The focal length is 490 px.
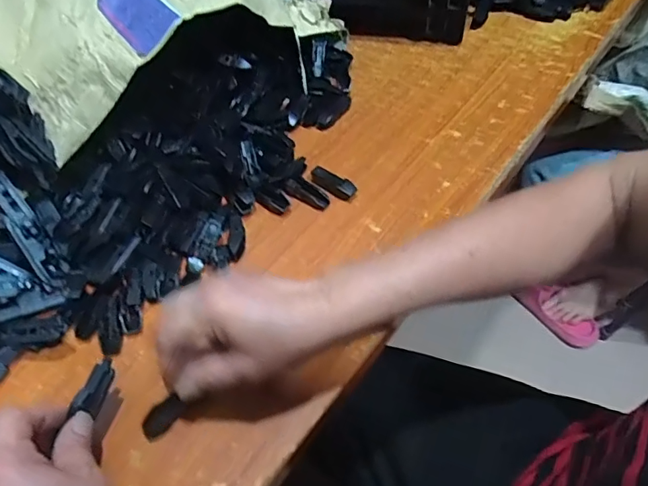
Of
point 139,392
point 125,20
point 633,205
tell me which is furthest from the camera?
point 125,20

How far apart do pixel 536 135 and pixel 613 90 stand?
23.0 cm

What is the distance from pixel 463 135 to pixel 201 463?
1.340ft

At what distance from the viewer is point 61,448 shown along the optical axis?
31.4cm

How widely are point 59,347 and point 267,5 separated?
1.301 feet

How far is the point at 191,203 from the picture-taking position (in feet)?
1.559

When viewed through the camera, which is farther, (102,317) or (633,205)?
(102,317)

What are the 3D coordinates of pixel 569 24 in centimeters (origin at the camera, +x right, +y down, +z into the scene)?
(31.9, -28.5, 63.7)

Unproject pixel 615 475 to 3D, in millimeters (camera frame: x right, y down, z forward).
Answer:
(153, 121, 256)

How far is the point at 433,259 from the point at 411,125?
0.263 metres

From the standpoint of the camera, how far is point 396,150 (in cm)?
52.7

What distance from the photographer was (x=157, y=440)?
364 millimetres

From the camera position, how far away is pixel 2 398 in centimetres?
39.3

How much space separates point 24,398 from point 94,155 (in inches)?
9.46

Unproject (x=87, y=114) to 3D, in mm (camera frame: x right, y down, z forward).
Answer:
(-229, -125, 475)

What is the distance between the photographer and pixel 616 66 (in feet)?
2.726

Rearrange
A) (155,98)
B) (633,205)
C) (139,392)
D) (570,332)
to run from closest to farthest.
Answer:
(633,205)
(139,392)
(155,98)
(570,332)

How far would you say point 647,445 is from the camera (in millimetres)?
239

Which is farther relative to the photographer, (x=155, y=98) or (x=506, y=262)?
(x=155, y=98)

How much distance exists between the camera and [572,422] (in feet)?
1.396

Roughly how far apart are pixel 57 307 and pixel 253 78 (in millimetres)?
317

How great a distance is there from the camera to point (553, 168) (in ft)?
2.540

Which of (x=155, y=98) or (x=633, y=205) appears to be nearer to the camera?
(x=633, y=205)
